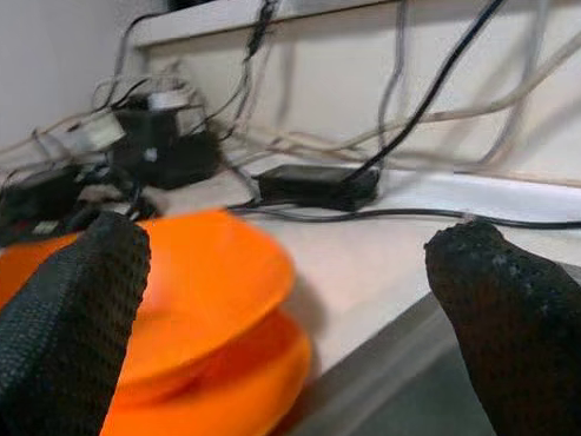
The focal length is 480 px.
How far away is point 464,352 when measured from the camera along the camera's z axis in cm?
9.0

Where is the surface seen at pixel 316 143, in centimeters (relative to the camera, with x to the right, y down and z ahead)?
(2.9, -8.8, 55.5)

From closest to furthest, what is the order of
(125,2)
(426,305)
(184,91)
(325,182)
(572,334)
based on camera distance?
(572,334) → (426,305) → (325,182) → (184,91) → (125,2)

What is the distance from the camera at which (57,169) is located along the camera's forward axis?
507 mm

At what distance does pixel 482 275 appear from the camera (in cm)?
8.3

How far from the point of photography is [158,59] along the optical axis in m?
0.78

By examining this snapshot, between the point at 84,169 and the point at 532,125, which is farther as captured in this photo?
the point at 84,169

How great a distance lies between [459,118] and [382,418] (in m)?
0.25

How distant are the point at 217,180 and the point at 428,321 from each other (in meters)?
0.42

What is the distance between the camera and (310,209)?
19.74 inches

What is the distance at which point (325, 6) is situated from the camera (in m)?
0.47

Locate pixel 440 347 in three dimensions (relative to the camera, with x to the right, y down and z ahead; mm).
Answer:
(84, 72, 273)

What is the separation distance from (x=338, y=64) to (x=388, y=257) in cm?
23.3

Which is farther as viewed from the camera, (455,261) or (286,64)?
(286,64)

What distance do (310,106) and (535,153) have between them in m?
0.25

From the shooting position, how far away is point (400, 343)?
10.83 inches

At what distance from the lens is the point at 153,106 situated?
0.63 metres
